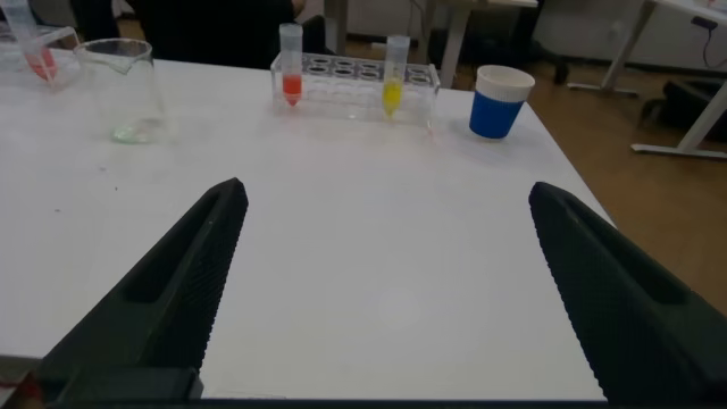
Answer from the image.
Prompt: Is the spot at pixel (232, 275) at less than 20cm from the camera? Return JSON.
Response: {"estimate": false}

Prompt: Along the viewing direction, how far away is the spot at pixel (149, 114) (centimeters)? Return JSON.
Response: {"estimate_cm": 45.4}

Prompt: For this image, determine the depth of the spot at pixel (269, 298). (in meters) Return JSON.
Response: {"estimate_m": 0.307}

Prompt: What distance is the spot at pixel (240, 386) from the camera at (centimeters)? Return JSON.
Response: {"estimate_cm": 25.0}

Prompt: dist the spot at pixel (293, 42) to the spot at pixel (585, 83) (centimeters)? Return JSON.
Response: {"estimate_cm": 311.0}

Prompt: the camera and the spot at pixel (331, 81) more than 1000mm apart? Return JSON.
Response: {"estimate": false}

